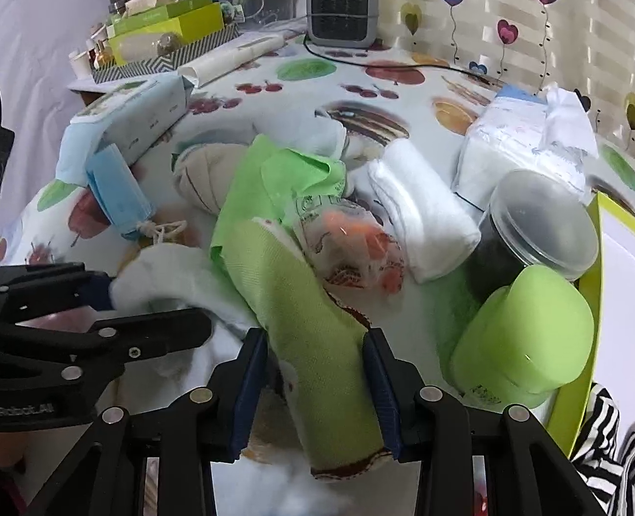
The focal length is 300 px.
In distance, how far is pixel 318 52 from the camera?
0.413 meters

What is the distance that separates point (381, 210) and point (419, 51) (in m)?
0.516

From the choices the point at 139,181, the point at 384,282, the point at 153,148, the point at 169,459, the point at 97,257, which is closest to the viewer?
the point at 169,459

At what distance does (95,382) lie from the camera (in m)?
0.074

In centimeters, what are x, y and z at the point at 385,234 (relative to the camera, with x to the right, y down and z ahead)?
(3.3, -1.1, 14.3)

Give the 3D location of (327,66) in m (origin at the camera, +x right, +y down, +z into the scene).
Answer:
(0.016, -0.273, 0.371)

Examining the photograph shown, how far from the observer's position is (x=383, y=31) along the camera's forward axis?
0.495 meters

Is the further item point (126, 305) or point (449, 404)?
point (126, 305)

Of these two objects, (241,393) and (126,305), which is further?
(126,305)

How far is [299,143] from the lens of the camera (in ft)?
0.596

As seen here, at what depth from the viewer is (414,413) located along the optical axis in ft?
0.236

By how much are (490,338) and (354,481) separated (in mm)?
89

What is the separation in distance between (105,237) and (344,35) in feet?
1.524

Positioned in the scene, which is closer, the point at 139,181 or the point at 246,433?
the point at 246,433

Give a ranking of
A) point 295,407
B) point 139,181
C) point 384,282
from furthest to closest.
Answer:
1. point 139,181
2. point 384,282
3. point 295,407

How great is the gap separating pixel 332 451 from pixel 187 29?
685mm

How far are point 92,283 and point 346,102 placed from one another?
29.0 centimetres

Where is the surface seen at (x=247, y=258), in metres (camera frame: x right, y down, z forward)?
(-0.028, 0.000, 0.121)

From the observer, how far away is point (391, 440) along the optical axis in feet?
0.229

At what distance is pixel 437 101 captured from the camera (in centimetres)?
30.4

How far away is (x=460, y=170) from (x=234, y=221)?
15.8cm

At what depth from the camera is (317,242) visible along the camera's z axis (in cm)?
14.2

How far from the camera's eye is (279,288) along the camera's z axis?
0.113 m
